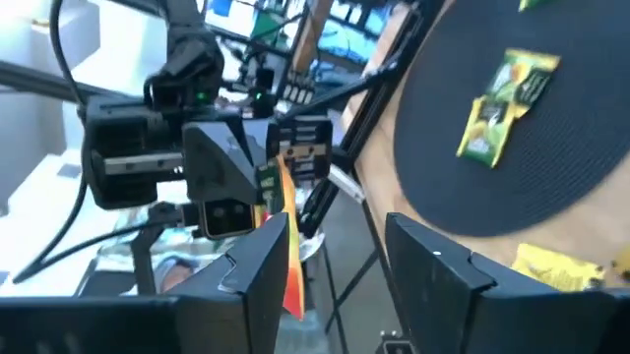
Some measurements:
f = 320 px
- I'm aiming for the yellow tea sachet seen at (490, 118): left or right from here?
- The answer is right.
- From the fingertips, how far forward (along the gripper axis) is the yellow tea sachet seen at (490, 118)?
- Roughly 293 mm.
